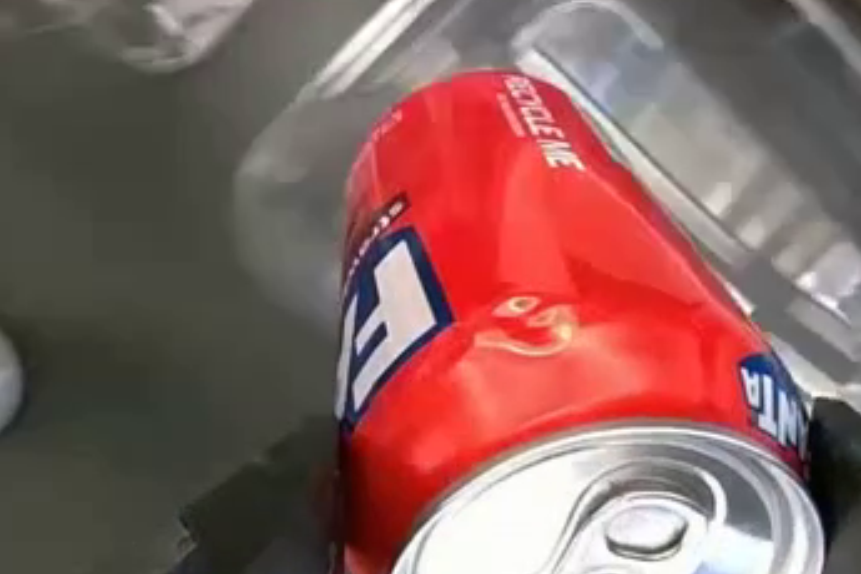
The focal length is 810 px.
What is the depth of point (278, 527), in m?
0.073
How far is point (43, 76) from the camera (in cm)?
32.8
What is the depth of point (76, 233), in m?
0.331
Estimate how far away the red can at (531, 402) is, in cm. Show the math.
True size ≈ 6.0 cm
Opposite edges: (338, 411), (799, 391)
Apparent size = √((799 - 338)² + (411 - 391)²) = 461 px
Distance = focal length × true size / apparent size = 810 × 6.0 / 461 = 10.5 cm
